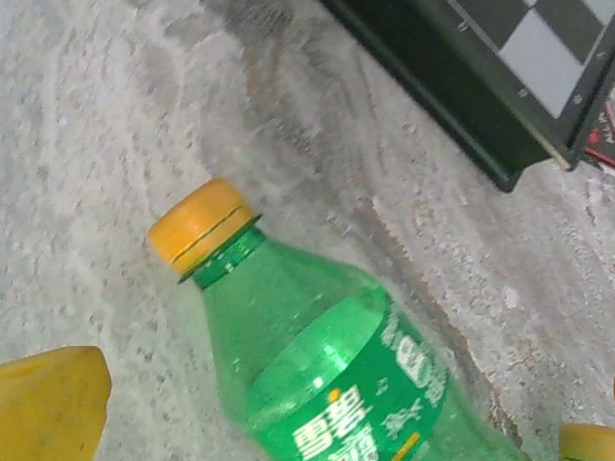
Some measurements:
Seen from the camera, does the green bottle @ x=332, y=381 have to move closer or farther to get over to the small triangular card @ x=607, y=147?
farther
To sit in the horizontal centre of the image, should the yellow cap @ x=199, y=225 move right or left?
right
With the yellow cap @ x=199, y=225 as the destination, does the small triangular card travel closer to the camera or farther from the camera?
closer
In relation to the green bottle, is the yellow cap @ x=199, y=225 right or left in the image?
left
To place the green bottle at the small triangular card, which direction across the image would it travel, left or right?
right
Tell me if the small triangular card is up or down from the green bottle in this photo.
up
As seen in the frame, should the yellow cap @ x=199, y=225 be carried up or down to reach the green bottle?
down
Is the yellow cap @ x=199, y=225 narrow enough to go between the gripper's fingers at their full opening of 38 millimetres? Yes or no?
Yes.
